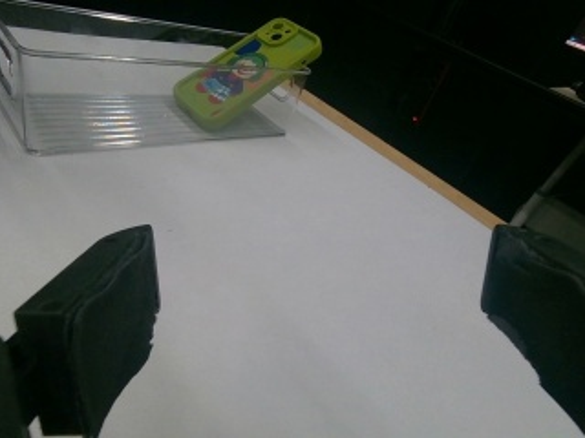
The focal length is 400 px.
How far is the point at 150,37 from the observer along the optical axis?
37.2cm

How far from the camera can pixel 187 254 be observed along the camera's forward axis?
0.248 metres

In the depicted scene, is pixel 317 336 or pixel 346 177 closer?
pixel 317 336

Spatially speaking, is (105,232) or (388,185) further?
(388,185)

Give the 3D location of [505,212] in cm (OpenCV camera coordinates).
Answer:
(86.9, -2.6, 163.3)

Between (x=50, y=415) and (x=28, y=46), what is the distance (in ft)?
1.134

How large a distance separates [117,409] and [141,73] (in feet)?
0.744

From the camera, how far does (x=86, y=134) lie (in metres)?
0.296

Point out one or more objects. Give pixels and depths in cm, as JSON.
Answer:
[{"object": "phone", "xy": [251, 70], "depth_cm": 35.0}]

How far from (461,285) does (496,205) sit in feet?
4.958

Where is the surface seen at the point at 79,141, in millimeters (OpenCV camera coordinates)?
(-161, -59, 295)

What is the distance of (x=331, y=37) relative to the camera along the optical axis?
157.1cm

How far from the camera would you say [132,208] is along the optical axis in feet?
0.866

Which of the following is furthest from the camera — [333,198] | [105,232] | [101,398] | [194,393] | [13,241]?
[333,198]

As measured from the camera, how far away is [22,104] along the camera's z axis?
253mm

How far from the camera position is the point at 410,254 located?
0.331 metres

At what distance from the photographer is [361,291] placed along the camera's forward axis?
10.79 inches

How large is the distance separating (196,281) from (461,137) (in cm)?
171.9
